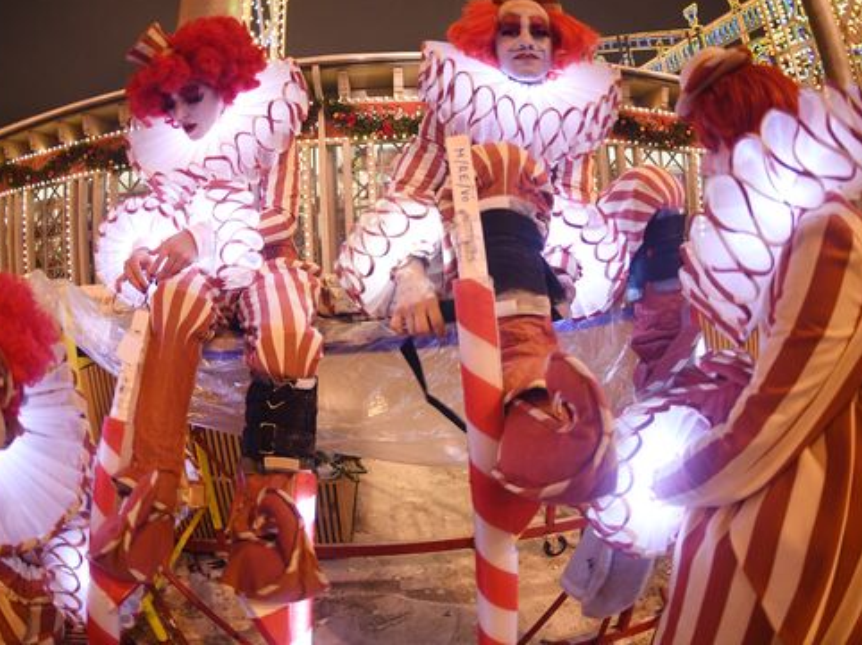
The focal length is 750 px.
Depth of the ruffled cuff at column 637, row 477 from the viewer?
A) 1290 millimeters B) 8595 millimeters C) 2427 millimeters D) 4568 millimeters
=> A)
